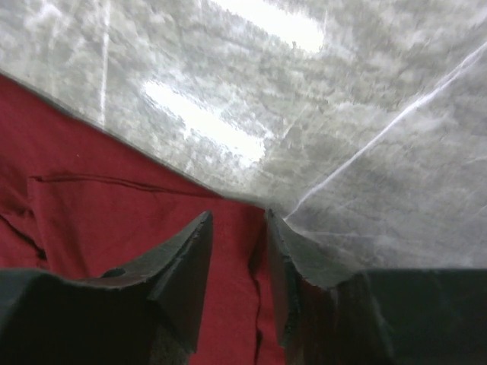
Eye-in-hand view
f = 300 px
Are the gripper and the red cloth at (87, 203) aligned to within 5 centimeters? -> no
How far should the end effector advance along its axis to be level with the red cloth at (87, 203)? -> roughly 3.9 centimeters
